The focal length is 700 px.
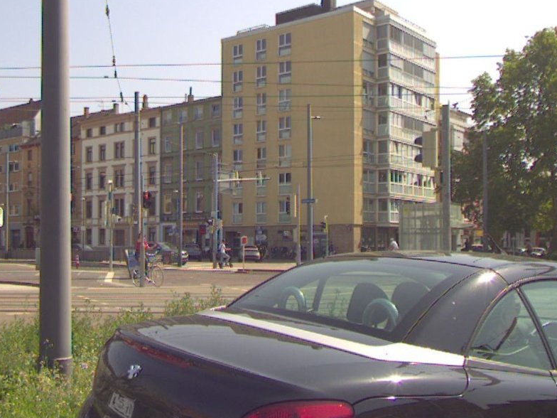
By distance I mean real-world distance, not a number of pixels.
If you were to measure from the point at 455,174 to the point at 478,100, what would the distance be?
962cm

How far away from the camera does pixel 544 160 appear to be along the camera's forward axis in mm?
68879

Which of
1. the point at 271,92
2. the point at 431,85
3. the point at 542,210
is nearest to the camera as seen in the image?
the point at 271,92

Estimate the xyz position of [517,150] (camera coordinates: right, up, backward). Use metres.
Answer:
(21.36, 5.09, -68.47)

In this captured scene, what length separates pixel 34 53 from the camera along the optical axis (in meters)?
5.90

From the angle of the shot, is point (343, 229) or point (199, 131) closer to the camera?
point (343, 229)

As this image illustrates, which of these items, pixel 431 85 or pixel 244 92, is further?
pixel 431 85

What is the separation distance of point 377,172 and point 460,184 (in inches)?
373

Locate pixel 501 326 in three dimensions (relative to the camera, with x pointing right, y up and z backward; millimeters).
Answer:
(967, -502, -3286)

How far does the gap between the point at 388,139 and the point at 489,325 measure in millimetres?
69207

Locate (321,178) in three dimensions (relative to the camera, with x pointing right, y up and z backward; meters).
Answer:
(3.95, 2.83, -68.77)

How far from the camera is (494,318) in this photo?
3.18m

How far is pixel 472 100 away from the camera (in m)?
70.5

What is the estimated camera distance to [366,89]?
232 ft

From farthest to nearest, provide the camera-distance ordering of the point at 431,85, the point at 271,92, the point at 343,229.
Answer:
the point at 431,85, the point at 271,92, the point at 343,229

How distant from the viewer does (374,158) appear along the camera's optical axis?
2799 inches

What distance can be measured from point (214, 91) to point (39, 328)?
234 feet

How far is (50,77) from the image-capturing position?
5948mm

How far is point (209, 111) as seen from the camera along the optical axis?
76959mm

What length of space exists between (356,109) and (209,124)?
1709cm

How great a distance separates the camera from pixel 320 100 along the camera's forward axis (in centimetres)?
6919

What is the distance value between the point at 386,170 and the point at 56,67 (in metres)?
66.0

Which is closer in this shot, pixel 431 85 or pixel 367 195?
pixel 367 195
